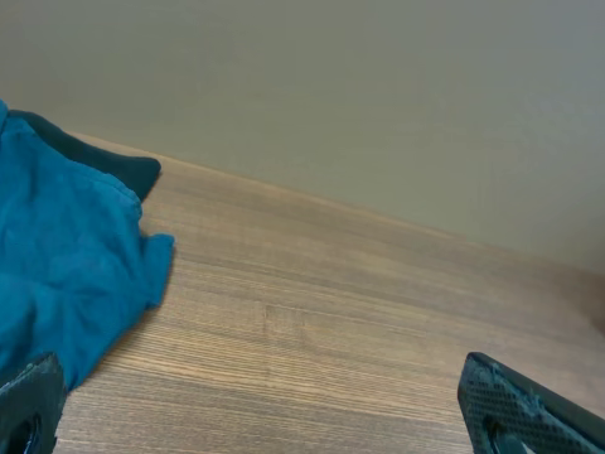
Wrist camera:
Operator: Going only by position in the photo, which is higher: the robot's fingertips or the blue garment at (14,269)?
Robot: the blue garment at (14,269)
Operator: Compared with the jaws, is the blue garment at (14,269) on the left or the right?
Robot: left
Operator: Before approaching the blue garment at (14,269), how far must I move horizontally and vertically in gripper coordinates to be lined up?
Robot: left by 19.2 centimeters; down by 9.3 centimeters
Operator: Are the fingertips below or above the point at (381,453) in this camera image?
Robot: above
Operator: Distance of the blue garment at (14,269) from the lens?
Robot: ~31.1 centimeters
